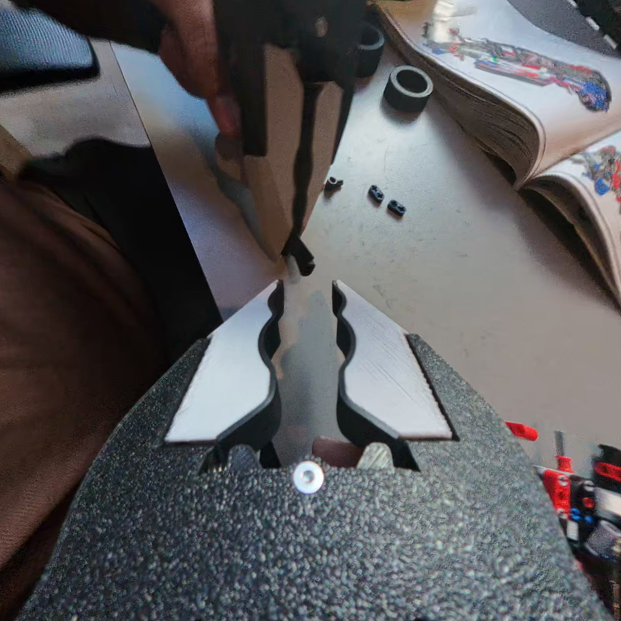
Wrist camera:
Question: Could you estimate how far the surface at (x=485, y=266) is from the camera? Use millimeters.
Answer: 210 mm.

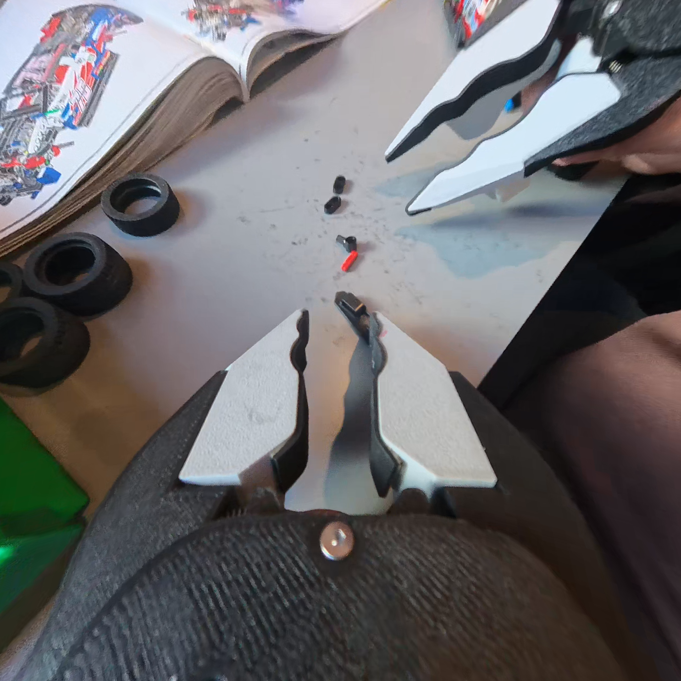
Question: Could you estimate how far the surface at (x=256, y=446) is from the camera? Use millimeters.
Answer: 70 mm.

